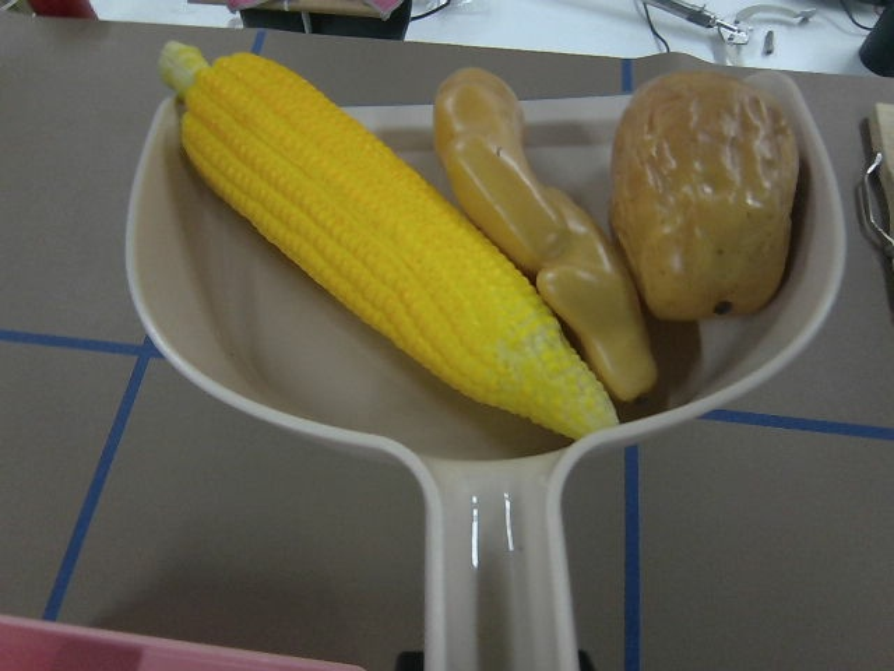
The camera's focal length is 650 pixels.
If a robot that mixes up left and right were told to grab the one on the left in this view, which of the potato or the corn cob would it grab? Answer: the potato
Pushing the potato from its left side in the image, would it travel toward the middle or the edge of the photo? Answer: the edge
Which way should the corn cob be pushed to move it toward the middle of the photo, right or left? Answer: right
